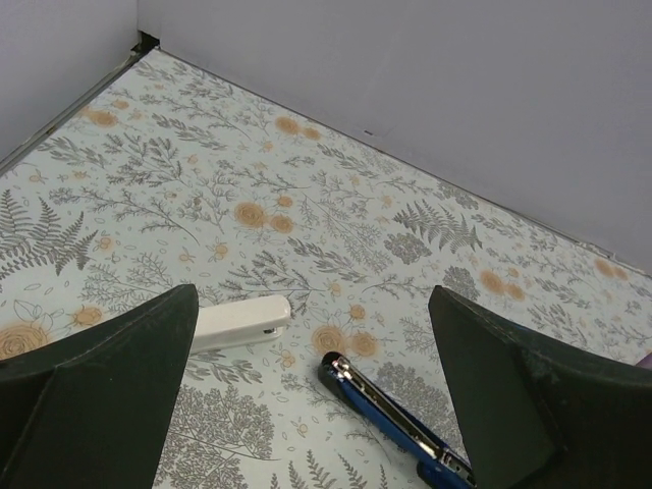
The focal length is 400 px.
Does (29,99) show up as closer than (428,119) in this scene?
Yes

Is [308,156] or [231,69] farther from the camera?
[231,69]

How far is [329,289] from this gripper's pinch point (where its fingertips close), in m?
0.320

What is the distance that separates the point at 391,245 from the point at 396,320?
115 mm

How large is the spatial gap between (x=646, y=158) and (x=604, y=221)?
13.5 centimetres

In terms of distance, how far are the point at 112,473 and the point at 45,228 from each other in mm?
380

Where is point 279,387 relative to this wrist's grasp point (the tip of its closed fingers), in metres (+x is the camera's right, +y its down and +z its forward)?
(-0.035, 0.115, 0.231)

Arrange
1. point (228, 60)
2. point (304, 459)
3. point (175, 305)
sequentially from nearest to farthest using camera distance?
point (175, 305) < point (304, 459) < point (228, 60)

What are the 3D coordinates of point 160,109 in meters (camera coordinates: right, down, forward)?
(-0.216, -0.190, 0.544)

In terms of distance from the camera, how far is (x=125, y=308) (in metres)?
0.373

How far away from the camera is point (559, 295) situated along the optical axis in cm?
61.7

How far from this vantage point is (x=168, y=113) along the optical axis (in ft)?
1.791

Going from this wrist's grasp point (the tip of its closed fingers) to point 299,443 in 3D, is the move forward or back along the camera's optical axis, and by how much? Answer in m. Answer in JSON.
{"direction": "forward", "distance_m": 0.207}

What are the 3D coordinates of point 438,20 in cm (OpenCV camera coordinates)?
(16.5, -31.0, 54.1)

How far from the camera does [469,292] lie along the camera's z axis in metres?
0.547

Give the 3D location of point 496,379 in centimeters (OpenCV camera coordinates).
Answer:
(4.3, 3.2, 9.6)

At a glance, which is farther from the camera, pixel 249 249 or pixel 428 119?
pixel 428 119

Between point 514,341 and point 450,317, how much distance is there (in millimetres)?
38

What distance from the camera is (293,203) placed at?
20.86 inches

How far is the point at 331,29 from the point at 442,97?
19.7cm

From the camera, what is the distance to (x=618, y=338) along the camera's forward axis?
607mm

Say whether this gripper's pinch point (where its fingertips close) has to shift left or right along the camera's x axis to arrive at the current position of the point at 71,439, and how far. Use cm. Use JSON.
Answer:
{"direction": "left", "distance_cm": 4.5}

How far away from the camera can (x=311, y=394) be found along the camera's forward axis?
0.387 m

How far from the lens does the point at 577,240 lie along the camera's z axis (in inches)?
29.33

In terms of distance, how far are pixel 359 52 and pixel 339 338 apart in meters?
0.422

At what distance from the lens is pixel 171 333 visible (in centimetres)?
12.5

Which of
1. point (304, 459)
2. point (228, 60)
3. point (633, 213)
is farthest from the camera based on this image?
point (633, 213)
